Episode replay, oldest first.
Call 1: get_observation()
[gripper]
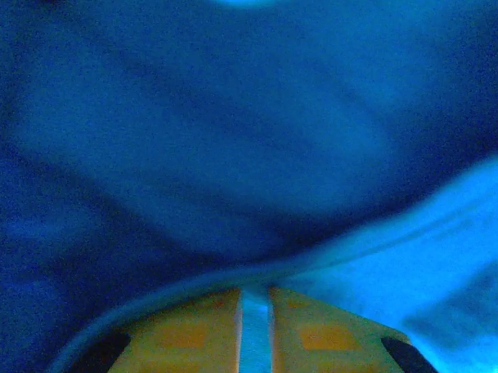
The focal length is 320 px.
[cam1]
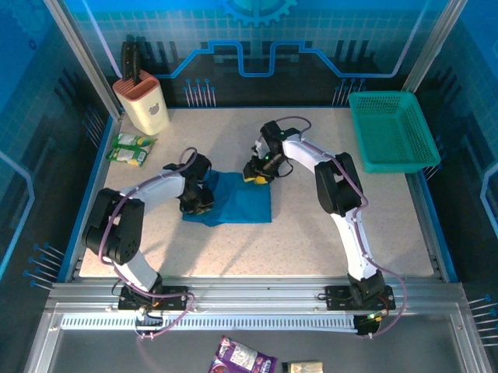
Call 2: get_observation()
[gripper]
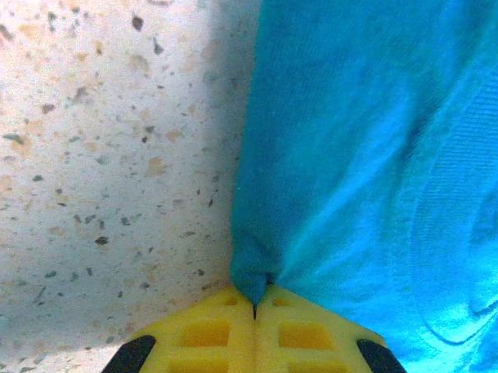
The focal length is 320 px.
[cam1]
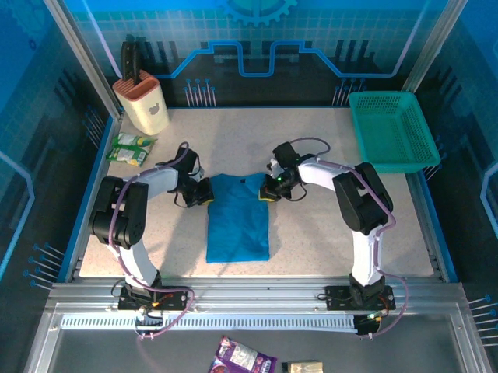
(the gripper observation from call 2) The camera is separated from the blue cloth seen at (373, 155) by 9.1 centimeters.
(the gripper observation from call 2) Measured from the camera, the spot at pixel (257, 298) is 7.9 centimeters away.
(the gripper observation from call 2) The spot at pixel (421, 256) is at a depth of 11.8 centimeters.
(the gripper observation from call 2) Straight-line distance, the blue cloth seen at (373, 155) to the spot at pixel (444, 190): 4.0 centimeters.
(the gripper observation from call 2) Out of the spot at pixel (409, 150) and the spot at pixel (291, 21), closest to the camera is the spot at pixel (291, 21).
